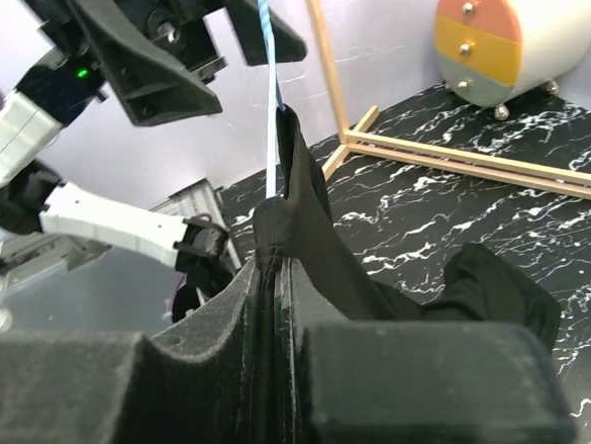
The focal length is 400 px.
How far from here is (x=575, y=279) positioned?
535 mm

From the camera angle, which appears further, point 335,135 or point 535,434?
point 335,135

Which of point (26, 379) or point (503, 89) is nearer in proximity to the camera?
point (26, 379)

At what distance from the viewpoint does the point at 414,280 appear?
1.974ft

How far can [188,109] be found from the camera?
0.275 meters

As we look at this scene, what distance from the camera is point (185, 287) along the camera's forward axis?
0.709 metres

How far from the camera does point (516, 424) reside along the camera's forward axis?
29 millimetres

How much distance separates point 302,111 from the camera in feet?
2.929

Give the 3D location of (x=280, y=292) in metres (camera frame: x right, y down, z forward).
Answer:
(-0.004, 0.020, 0.114)

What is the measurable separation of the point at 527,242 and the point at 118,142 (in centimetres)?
75.2

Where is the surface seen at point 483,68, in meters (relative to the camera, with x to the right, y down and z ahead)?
(0.351, -0.287, 0.737)

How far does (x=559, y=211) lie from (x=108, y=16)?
2.136 feet

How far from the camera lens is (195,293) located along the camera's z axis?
27.95 inches

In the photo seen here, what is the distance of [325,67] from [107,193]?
1.731ft

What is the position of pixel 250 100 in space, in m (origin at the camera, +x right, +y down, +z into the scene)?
(-0.096, -0.255, 0.834)

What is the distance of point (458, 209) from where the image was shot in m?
0.668

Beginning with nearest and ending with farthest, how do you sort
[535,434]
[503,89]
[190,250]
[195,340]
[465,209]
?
[535,434] → [195,340] → [190,250] → [465,209] → [503,89]

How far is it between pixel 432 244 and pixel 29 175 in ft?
1.971

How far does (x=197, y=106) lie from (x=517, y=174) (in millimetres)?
588

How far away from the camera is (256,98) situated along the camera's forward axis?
83.5 cm

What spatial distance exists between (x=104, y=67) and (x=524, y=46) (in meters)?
0.657

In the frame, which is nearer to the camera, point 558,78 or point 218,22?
point 218,22

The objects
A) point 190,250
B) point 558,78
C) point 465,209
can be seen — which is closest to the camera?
point 190,250
